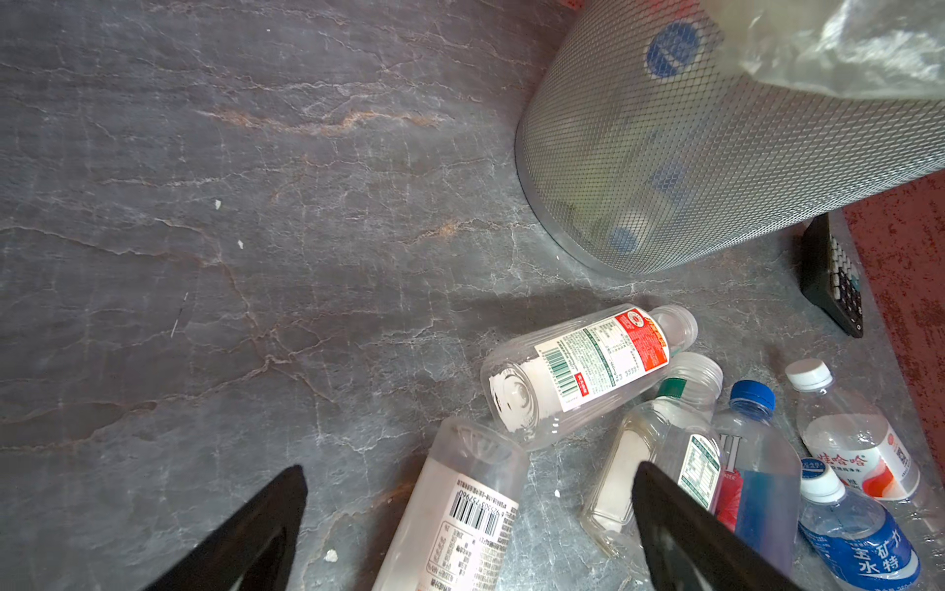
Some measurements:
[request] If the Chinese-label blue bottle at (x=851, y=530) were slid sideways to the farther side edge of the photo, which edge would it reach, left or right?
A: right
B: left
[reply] B
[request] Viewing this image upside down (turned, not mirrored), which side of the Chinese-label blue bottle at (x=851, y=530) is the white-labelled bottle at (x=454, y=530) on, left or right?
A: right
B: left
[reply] A
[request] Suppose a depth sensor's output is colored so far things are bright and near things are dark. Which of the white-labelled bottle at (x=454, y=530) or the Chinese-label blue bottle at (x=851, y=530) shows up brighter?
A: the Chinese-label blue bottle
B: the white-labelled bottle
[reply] A
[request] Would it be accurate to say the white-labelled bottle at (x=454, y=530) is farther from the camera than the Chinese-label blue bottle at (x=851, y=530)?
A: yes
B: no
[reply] B
